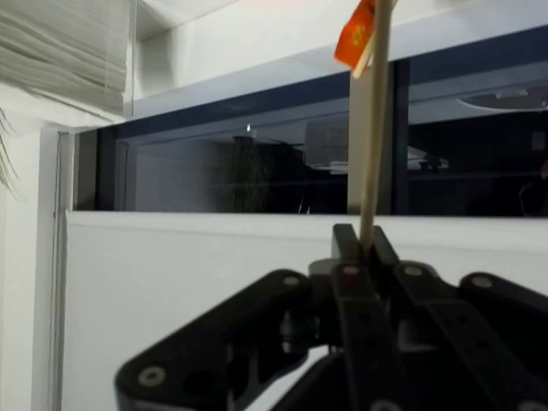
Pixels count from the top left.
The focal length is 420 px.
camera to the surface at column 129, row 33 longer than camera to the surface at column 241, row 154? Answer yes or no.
no
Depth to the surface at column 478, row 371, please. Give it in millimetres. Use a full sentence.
In this image, the depth of the surface at column 478, row 371 is roughly 78 millimeters.
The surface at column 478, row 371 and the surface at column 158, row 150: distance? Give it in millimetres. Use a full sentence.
The distance from the surface at column 478, row 371 to the surface at column 158, row 150 is 1403 millimeters.
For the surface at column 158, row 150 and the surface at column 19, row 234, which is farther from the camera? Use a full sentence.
In this photo, of the surface at column 158, row 150 and the surface at column 19, row 234, the more distant one is the surface at column 158, row 150.
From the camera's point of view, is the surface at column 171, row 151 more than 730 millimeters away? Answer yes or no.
yes
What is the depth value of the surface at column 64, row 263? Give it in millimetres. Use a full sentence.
By my estimate, the surface at column 64, row 263 is 1159 millimeters from the camera.
